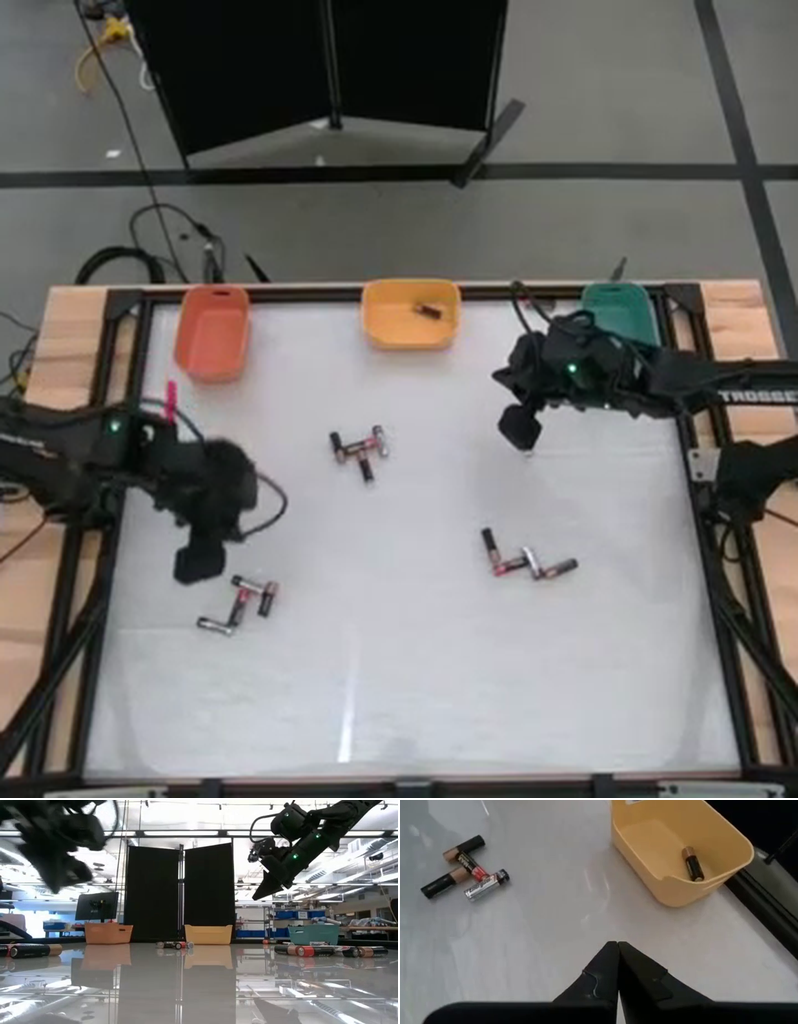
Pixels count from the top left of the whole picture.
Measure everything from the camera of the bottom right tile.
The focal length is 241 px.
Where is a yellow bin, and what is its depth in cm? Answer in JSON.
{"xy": [679, 837], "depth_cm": 31.8}
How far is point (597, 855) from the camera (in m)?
0.30
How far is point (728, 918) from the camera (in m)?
0.27
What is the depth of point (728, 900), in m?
0.28
